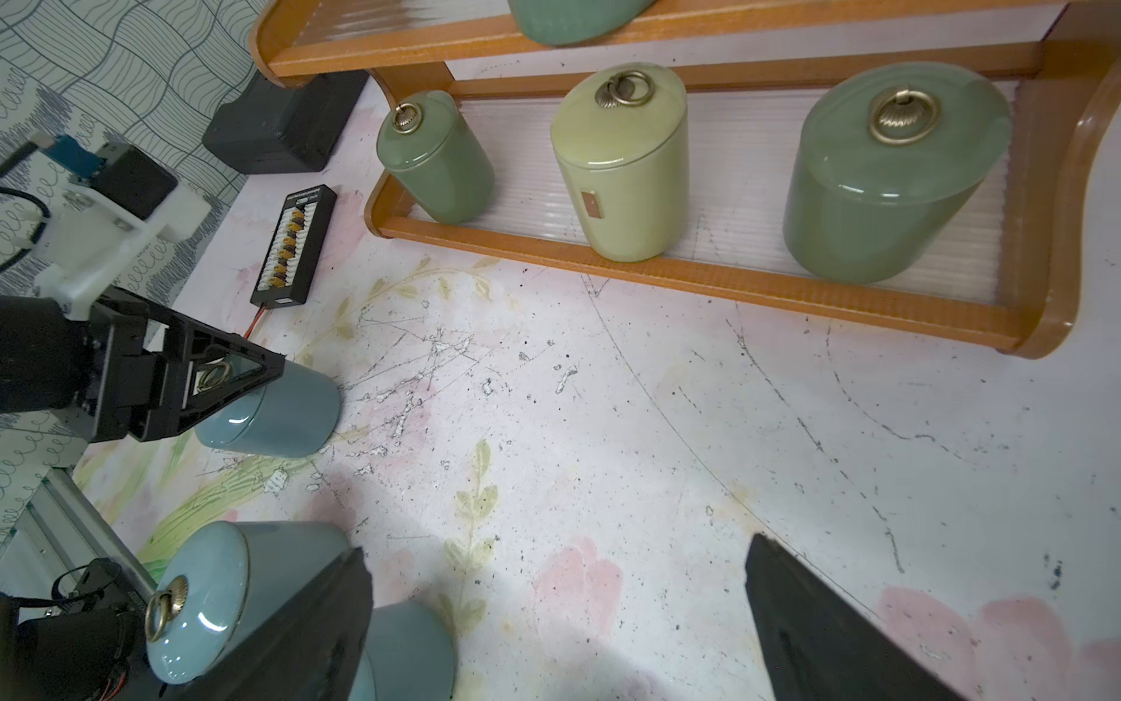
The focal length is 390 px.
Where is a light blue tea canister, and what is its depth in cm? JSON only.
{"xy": [282, 422], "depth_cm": 31.7}
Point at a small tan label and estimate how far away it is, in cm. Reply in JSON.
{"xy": [589, 195], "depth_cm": 23.6}
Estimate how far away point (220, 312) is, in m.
0.49
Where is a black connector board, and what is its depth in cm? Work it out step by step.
Position in the image: (285, 276)
Edge pixels: (275, 307), (318, 186)
Size in pixels = √((318 − 275)² + (307 − 186)²) = 128 px
Physical size ≈ 14.7 cm
Distance from the camera = focal length × physical size / size in pixels = 390 × 14.7 / 128 = 44.8 cm
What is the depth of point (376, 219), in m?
0.39
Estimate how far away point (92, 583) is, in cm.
38.3
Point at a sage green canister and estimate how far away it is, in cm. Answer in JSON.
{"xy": [908, 132], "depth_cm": 16.2}
